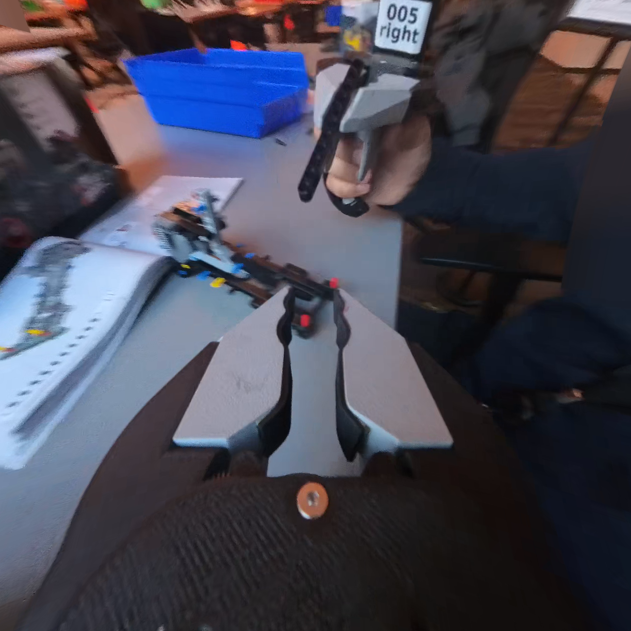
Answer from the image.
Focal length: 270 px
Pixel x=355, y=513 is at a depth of 0.048 m.
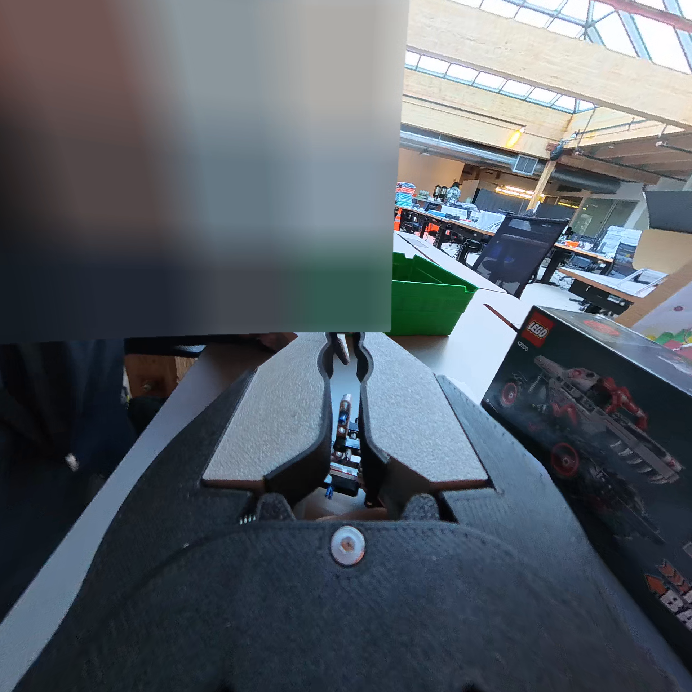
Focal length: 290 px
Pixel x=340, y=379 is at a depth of 0.372 m.
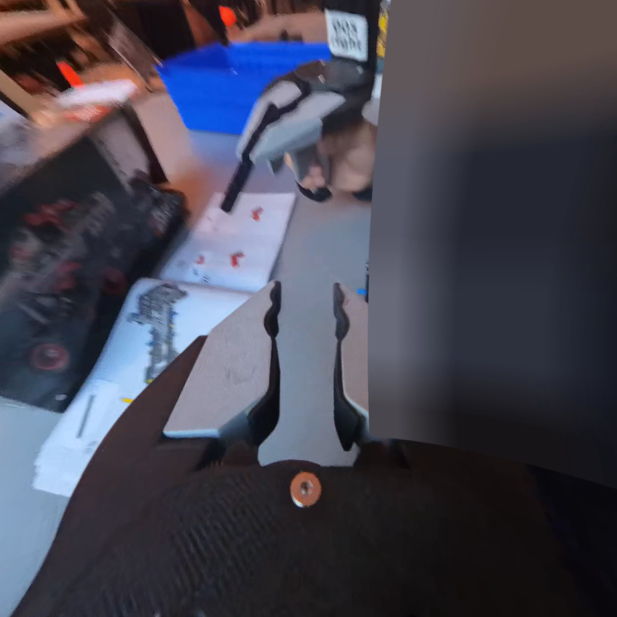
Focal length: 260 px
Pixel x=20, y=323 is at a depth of 0.187 m.
